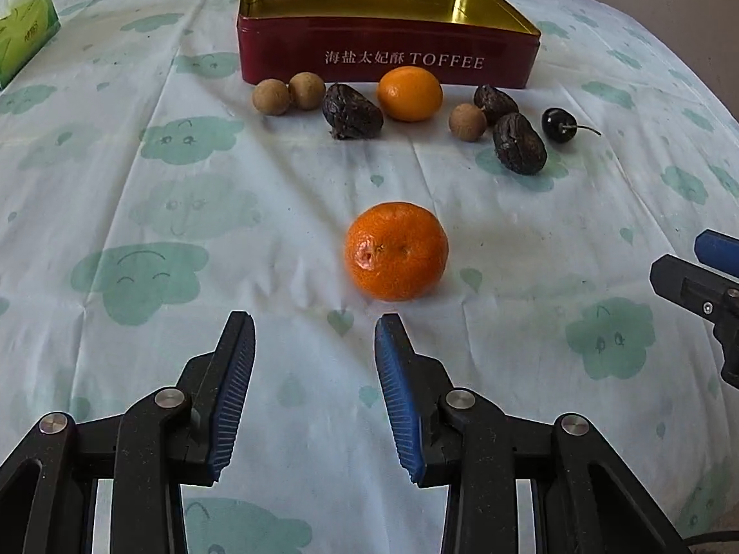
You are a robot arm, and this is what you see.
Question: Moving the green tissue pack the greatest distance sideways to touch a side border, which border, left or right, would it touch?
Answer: right

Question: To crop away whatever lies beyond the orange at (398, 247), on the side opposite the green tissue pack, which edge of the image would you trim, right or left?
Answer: right

